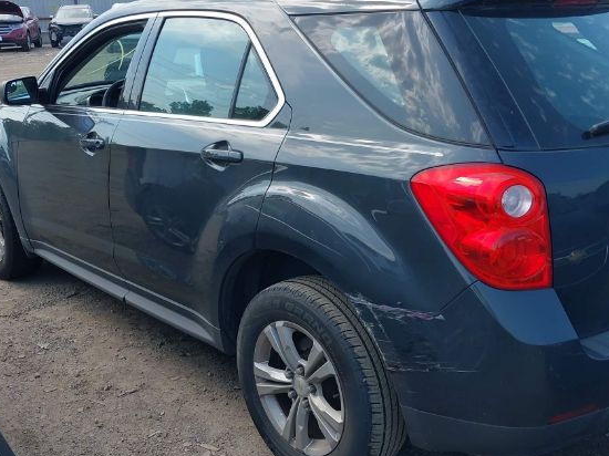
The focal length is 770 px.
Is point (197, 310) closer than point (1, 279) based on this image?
Yes

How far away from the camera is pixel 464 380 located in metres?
2.32

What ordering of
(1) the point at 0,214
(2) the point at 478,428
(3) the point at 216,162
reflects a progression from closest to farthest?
(2) the point at 478,428, (3) the point at 216,162, (1) the point at 0,214

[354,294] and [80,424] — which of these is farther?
[80,424]

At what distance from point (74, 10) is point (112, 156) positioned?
99.6 ft

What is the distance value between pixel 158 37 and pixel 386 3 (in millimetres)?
1311

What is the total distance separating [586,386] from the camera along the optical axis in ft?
7.52

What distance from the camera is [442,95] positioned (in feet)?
7.86

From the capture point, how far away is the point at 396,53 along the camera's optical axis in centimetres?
255

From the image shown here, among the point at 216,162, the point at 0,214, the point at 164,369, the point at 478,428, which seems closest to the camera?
the point at 478,428

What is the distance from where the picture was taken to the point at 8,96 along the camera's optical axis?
4.29 meters

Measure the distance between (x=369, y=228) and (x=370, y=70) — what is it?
57 cm

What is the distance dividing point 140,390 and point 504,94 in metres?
2.20

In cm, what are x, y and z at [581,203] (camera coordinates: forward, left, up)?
(230, -83, 7)

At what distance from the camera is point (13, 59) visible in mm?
25453

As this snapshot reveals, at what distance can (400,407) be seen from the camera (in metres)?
2.52

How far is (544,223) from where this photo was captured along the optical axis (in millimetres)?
2252

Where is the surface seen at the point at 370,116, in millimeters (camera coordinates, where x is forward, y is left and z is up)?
(2553, -220, 371)

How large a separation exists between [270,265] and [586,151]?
4.15 ft

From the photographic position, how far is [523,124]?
232 centimetres

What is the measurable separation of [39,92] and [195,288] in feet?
5.57

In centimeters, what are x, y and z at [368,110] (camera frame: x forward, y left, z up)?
(257, -21, 40)

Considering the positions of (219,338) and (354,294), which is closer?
(354,294)
